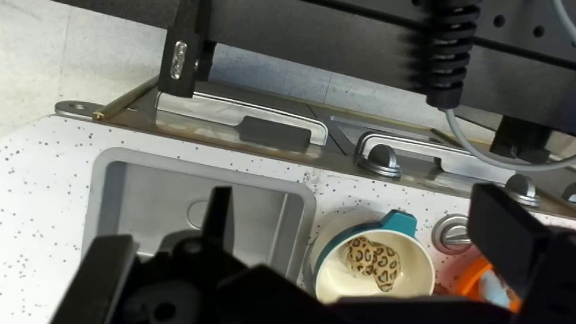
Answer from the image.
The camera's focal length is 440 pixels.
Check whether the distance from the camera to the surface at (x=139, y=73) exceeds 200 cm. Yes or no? no
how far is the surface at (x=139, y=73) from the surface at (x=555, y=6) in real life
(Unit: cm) 91.4
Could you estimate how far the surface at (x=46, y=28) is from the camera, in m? 0.950
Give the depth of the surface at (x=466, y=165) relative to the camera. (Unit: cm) 64.0
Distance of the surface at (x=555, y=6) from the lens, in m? 0.234
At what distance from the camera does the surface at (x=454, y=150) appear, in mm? 645
